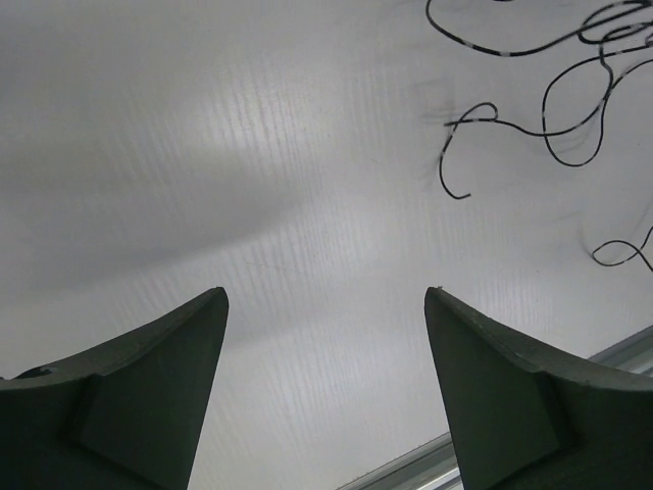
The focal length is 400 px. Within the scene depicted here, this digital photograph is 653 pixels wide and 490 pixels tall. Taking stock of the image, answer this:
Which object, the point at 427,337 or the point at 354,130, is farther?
the point at 427,337

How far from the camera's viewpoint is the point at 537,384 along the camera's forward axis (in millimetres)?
70

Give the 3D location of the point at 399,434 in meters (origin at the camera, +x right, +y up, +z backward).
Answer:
(0.049, -0.127, -0.278)

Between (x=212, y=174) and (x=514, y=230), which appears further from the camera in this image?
(x=514, y=230)

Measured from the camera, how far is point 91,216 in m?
0.170

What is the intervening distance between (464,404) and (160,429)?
0.256 feet

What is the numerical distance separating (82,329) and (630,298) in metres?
0.391

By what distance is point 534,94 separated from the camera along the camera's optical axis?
0.761 feet

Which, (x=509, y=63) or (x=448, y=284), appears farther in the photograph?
(x=448, y=284)

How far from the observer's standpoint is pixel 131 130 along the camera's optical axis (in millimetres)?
166

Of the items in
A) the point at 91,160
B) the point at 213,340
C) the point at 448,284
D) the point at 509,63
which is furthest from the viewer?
the point at 448,284

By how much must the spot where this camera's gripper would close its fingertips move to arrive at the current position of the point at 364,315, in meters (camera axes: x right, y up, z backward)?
(0.023, -0.021, -0.087)

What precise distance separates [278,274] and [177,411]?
111 mm

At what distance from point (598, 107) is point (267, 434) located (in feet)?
0.950

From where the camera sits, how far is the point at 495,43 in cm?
21.3

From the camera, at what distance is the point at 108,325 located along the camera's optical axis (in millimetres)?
186

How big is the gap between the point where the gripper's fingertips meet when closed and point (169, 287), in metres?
0.085

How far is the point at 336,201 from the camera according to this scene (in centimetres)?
20.8

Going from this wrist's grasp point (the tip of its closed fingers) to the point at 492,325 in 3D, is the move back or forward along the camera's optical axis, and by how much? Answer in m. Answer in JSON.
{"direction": "back", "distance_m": 0.046}

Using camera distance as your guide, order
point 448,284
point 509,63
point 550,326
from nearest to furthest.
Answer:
point 509,63, point 448,284, point 550,326

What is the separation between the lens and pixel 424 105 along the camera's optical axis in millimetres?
210

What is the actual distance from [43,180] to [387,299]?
179 mm

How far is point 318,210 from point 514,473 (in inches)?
5.85

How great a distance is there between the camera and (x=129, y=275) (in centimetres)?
18.2

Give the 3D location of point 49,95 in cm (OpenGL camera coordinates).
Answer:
(-10.8, 6.0, -15.2)

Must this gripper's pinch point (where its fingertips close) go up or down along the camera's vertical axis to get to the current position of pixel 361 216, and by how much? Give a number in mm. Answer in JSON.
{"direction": "up", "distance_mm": 36}

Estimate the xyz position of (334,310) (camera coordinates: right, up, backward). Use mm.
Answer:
(3, -34, -227)
